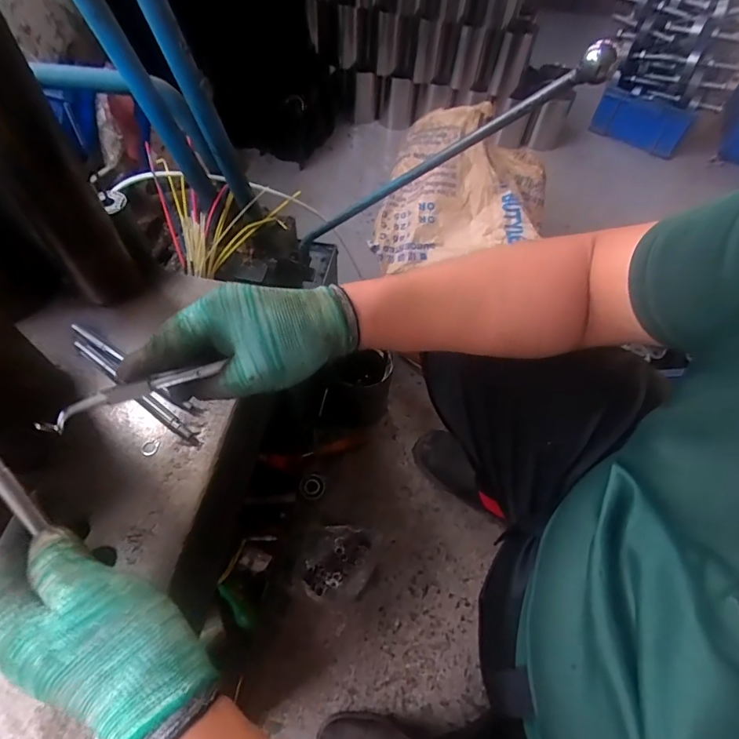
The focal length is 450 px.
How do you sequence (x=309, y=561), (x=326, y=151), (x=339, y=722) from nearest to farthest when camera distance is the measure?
(x=339, y=722)
(x=309, y=561)
(x=326, y=151)

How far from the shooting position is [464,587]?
0.762m

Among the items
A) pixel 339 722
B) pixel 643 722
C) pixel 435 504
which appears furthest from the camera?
pixel 435 504

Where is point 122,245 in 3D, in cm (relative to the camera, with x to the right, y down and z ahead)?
(-26.0, -13.1, 47.5)

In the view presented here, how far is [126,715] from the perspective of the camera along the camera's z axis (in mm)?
212

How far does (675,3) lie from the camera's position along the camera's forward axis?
120.8 cm

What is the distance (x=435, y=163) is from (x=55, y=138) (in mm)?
348

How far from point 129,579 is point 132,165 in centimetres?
61.7

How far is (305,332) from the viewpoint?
318 millimetres

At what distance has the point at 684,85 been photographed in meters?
1.314

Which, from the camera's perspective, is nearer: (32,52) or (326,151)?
(32,52)

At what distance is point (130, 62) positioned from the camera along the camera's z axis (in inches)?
18.23

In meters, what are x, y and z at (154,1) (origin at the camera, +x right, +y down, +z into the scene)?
(-0.196, -0.335, 0.410)

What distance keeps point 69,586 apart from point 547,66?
72.30 inches

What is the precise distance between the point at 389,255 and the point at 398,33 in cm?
86.1

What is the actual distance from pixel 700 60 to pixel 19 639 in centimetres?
182.3

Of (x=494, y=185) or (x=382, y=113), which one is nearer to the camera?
(x=494, y=185)

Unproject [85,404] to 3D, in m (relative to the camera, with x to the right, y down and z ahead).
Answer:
(-0.183, 0.022, 0.289)

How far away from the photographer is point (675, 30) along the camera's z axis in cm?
124.8

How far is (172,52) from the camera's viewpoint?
446 mm

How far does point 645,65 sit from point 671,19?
0.384ft

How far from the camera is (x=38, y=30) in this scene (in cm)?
105.0

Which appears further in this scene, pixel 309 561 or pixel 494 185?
pixel 494 185
